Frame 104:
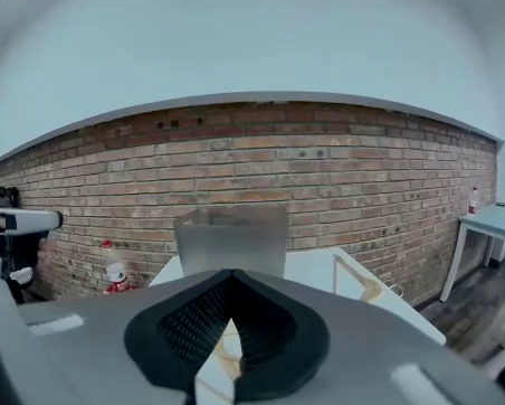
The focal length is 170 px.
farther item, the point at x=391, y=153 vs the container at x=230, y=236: The point at x=391, y=153
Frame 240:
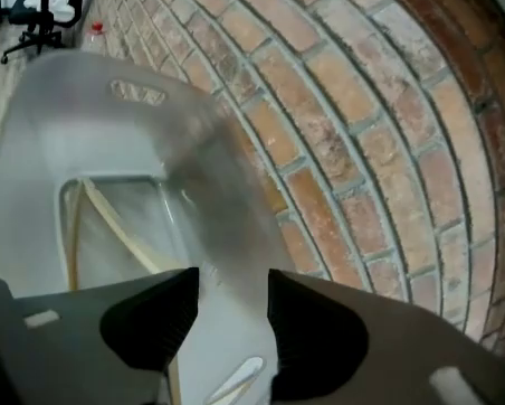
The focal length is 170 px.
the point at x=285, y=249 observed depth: 29.7 centimetres
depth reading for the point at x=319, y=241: 26.4 centimetres
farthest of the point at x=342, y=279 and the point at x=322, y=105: The point at x=342, y=279
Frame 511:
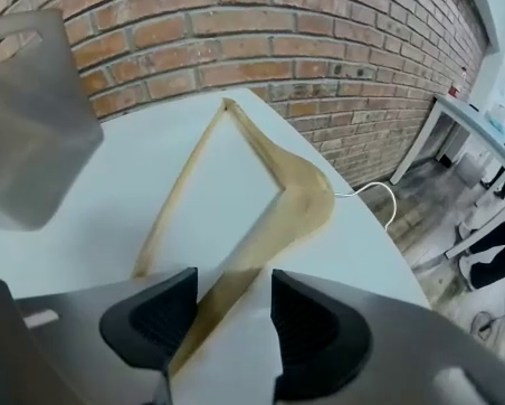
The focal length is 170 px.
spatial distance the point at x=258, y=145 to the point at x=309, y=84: 36.8 centimetres
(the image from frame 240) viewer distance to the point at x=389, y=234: 21.0 centimetres
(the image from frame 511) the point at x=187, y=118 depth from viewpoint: 26.0 centimetres
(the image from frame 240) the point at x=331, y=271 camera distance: 27.1 centimetres
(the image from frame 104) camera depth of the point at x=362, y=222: 78.6 centimetres
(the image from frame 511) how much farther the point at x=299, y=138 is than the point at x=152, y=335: 15.0 centimetres
